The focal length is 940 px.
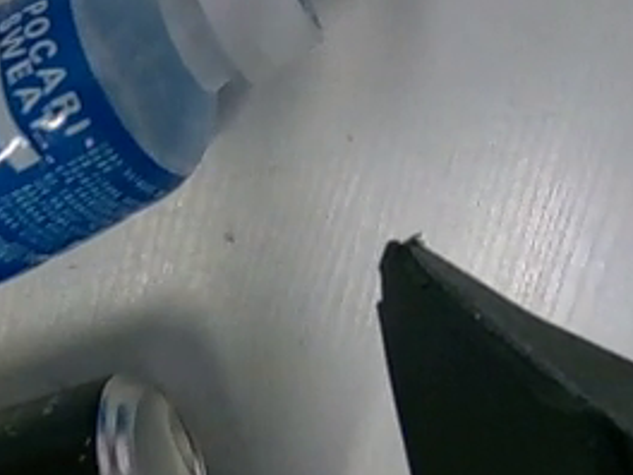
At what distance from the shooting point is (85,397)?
0.26 meters

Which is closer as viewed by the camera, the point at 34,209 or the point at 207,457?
the point at 34,209

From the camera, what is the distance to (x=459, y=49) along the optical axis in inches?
9.96

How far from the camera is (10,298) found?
0.29 meters

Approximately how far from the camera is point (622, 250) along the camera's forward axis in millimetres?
267

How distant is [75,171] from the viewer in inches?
8.13

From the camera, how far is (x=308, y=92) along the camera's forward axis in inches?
10.23

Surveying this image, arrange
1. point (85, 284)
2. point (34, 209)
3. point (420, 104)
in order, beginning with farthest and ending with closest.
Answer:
1. point (85, 284)
2. point (420, 104)
3. point (34, 209)

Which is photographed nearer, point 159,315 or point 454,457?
point 454,457

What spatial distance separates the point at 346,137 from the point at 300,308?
5.3 centimetres

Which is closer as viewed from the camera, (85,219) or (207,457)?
(85,219)

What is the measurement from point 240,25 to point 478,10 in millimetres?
72

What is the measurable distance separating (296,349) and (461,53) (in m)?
0.10

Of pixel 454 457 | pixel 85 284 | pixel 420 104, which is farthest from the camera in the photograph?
pixel 85 284

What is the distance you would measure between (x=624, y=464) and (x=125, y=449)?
196mm

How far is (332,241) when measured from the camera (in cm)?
27.3

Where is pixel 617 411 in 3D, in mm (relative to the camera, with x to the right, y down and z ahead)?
(25, 14, 85)

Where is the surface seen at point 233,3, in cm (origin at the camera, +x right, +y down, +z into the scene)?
(-1.9, -5.3, 20.9)

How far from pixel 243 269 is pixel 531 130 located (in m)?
0.09

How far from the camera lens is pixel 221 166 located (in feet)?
0.88

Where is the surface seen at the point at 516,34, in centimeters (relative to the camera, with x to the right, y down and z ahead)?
(5.2, -5.3, 25.1)

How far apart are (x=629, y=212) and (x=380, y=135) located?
0.223ft

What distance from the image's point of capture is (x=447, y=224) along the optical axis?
26.9 centimetres
